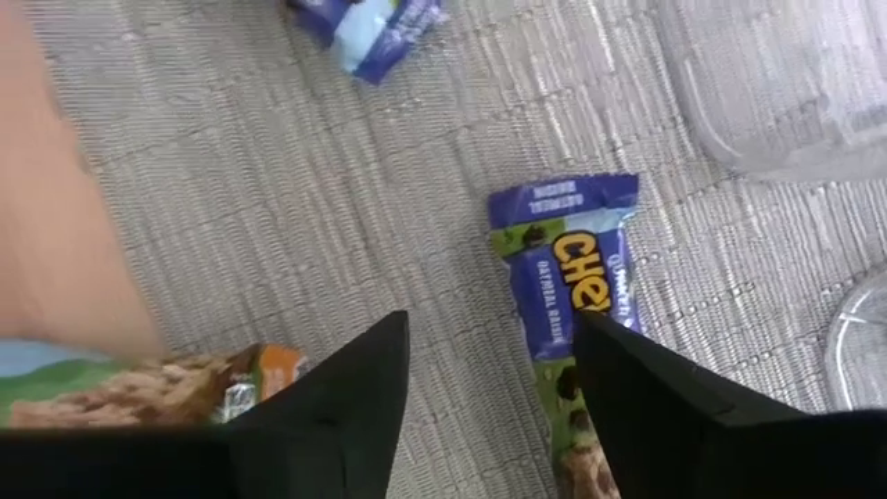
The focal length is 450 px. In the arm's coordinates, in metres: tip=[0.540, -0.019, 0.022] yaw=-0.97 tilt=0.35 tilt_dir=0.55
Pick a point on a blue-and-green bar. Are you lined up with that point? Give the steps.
Blue-and-green bar: at (568, 277)
Where the gripper would land: (483, 310)
Error right in the picture ≈ 0.022 m
Error up in the picture ≈ 0.011 m
Picture right, in the arm's axes = (cos(yaw), sin(yaw)) = (cos(-0.97), sin(-0.97)) = (0.565, -0.825)
Picture up, in the arm's axes = (-sin(yaw), cos(yaw)) = (0.825, 0.565)
Move = error right * picture right + error up * picture up = 0.022 * (0.565, -0.825) + 0.011 * (0.825, 0.565) = (0.022, -0.012) m
Target = tip + move = (0.540, -0.019) + (0.022, -0.012) = (0.562, -0.031) m
Length of the move = sqrt(0.022^2 + (-0.012)^2) = 0.025 m
Lined up (within 0.02 m)? 0.025 >= 0.02, so no
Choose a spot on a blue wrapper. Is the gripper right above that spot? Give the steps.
Blue wrapper: at (369, 25)
Where the gripper would land: (483, 310)
Error right in the picture ≈ -0.033 m
Error up in the picture ≈ 0.079 m
Picture right, in the arm's axes = (cos(yaw), sin(yaw)) = (cos(-0.97), sin(-0.97)) = (0.565, -0.825)
Picture up, in the arm's axes = (-sin(yaw), cos(yaw)) = (0.825, 0.565)
Move = error right * picture right + error up * picture up = -0.033 * (0.565, -0.825) + 0.079 * (0.825, 0.565) = (0.047, 0.072) m
Target = tip + move = (0.540, -0.019) + (0.047, 0.072) = (0.587, 0.053) m
Length of the move = sqrt(0.047^2 + 0.072^2) = 0.086 m
Lined up (within 0.02 m)? 0.086 >= 0.02, so no
